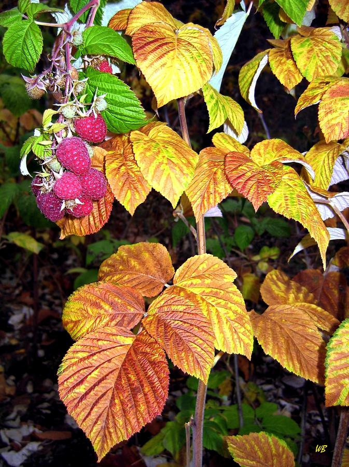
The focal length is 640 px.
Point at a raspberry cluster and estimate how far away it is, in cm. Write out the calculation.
Location: (73, 174)
Edges: (53, 221), (98, 114)
Apparent span = sqrt((98 - 53)^2 + (221 - 114)^2) = 116 px
Actual span: about 6.7 cm
Distance from the camera = focal length * actual span / apparent span = 640 * 6.7 / 116 = 37.0 cm
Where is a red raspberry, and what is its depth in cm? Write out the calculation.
Location: (73, 155)
Edges: (63, 139), (85, 172)
Apparent span = sqrt((85 - 63)^2 + (172 - 139)^2) = 40 px
Actual span: about 2.2 cm
Distance from the camera = focal length * actual span / apparent span = 640 * 2.2 / 40 = 35.2 cm
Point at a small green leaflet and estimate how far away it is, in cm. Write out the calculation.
Location: (116, 101)
Edges: (88, 67), (137, 128)
Apparent span = sqrt((137 - 88)^2 + (128 - 67)^2) = 78 px
Actual span: about 4.6 cm
Distance from the camera = focal length * actual span / apparent span = 640 * 4.6 / 78 = 37.7 cm
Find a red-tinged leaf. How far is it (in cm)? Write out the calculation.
Location: (113, 384)
Edges: (98, 459), (129, 331)
Apparent span = sqrt((129 - 98)^2 + (459 - 331)^2) = 132 px
Actual span: about 7.2 cm
Distance from the camera = focal length * actual span / apparent span = 640 * 7.2 / 132 = 34.9 cm
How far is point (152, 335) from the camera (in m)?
0.364
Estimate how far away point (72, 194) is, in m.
0.368
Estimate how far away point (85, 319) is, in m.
0.390
